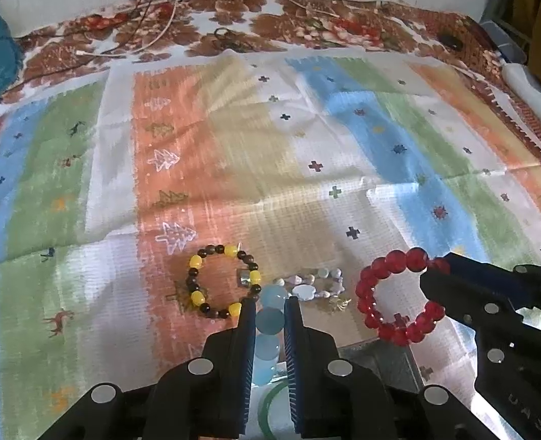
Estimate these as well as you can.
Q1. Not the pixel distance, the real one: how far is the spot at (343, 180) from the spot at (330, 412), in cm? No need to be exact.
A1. Around 33 cm

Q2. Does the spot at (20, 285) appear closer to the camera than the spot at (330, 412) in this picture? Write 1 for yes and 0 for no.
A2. 0

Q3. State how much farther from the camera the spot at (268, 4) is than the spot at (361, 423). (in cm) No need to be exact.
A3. Around 66 cm

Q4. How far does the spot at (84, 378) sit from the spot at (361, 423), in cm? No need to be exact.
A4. Around 26 cm

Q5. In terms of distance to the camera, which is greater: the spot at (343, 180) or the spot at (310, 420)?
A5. The spot at (343, 180)

